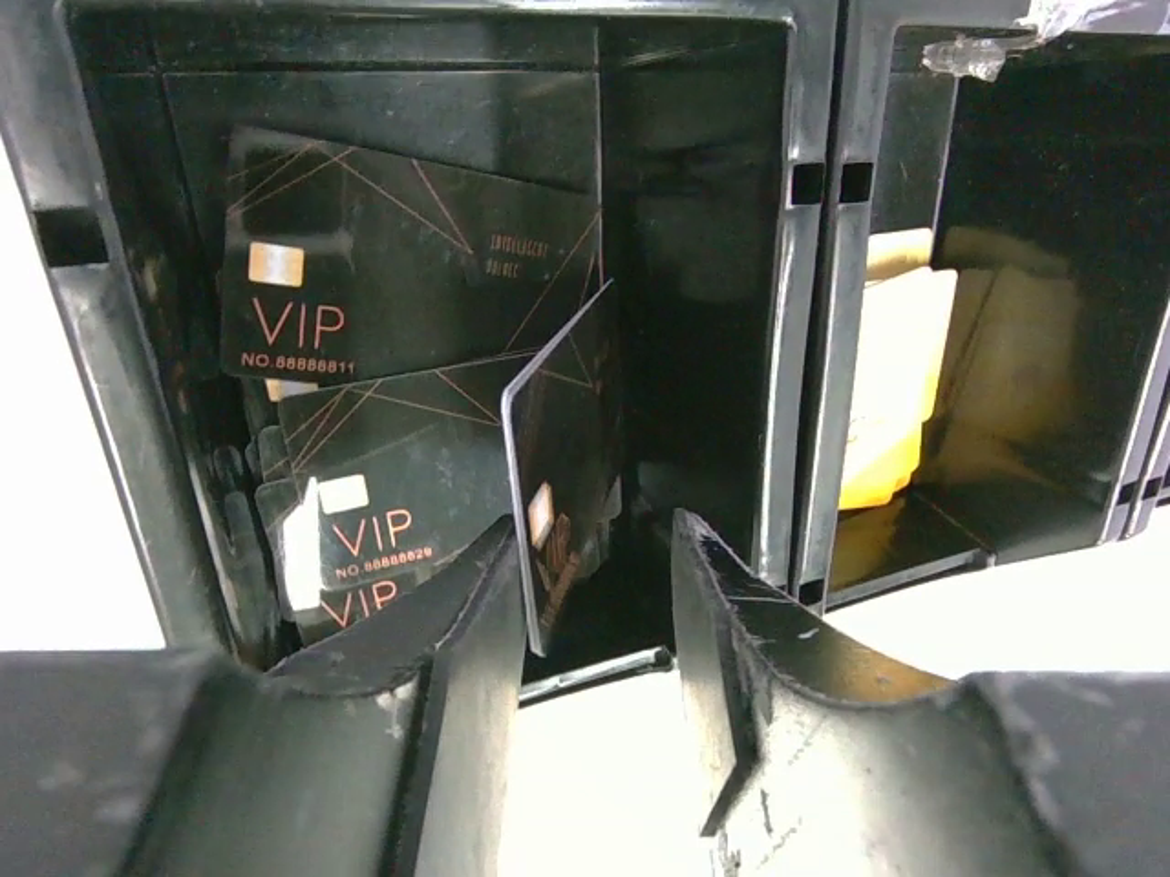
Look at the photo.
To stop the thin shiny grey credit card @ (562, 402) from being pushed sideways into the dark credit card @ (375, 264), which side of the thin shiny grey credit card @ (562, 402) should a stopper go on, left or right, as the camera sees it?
left
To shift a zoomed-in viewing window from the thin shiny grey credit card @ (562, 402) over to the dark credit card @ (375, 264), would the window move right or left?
left
